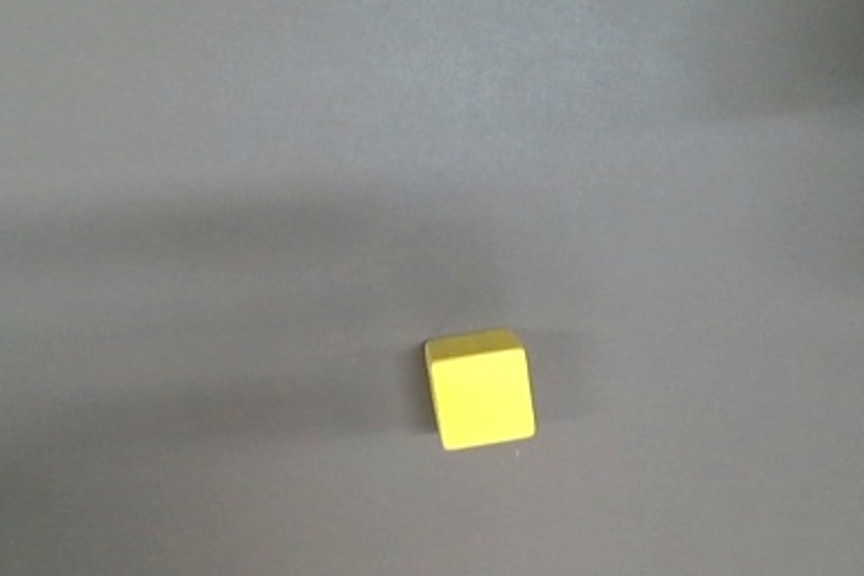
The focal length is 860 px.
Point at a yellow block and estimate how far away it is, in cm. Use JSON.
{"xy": [479, 386], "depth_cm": 44.2}
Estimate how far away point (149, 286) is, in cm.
47.3
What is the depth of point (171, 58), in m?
0.443
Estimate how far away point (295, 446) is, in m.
0.499
